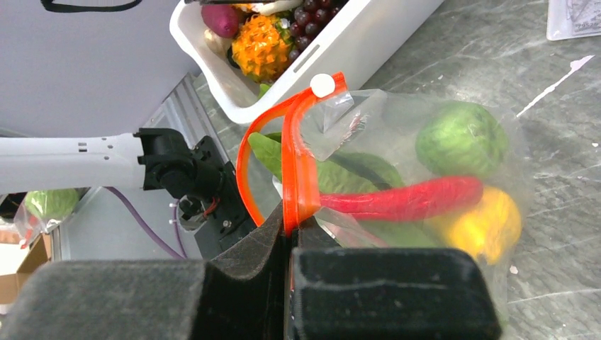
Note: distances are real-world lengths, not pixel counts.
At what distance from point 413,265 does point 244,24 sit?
1.657ft

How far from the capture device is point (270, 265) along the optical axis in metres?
0.073

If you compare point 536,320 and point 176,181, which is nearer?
point 536,320

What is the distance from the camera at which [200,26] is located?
0.504 meters

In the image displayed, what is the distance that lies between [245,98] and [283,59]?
0.289 ft

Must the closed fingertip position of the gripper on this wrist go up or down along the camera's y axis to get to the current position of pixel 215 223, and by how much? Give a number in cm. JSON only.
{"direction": "down", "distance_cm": 7.3}

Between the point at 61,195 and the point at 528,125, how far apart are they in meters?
0.927

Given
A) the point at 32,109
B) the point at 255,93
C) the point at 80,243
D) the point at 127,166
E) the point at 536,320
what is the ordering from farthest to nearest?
the point at 80,243 → the point at 32,109 → the point at 255,93 → the point at 127,166 → the point at 536,320

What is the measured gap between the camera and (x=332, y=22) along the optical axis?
1.032ft

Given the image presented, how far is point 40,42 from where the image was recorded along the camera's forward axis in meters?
0.520

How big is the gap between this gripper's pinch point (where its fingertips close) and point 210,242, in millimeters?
404

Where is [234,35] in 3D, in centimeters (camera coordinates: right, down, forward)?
(-10.9, -20.4, 47.0)

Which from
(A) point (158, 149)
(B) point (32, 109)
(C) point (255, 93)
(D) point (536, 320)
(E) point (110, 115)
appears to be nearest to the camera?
(D) point (536, 320)

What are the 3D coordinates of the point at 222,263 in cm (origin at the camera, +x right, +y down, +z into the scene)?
(-2.0, 2.3, 7.4)

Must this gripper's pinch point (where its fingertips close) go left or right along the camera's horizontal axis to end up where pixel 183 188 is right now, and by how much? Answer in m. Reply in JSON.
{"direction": "left", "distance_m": 0.176}

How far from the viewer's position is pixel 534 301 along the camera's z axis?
28.8 cm

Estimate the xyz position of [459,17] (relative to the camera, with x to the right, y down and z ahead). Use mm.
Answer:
(203, -200, 403)

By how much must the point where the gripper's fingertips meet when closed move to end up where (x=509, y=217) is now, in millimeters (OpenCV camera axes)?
(177, 22, 107)

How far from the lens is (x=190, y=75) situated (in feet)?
2.239

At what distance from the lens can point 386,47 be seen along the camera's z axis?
0.401 meters

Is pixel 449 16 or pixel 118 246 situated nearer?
pixel 449 16

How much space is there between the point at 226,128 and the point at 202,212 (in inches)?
6.35

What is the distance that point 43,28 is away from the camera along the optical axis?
509 mm

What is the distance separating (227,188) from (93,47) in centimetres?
37.1

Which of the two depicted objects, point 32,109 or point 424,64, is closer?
point 424,64

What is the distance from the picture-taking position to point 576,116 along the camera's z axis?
31.1 centimetres

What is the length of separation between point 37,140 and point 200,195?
21.6cm
